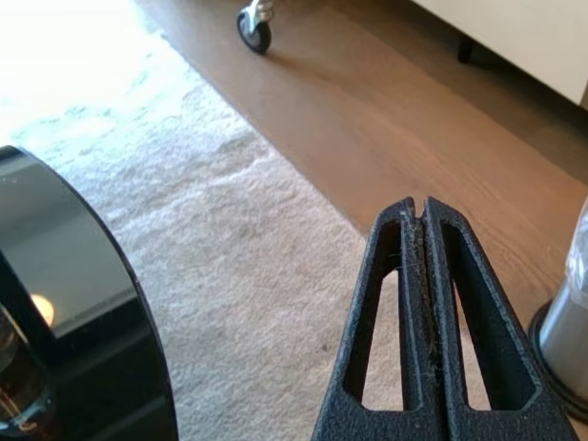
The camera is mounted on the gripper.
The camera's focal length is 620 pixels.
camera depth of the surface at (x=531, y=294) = 97.3 centimetres.
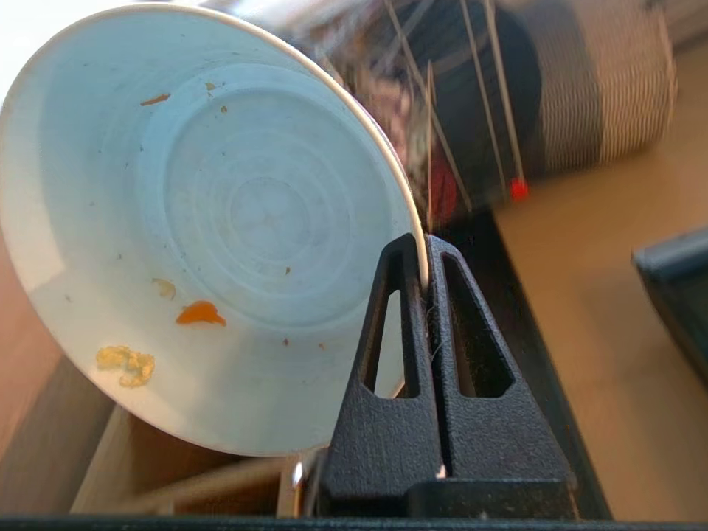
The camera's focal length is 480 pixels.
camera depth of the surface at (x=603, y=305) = 78.1 centimetres.
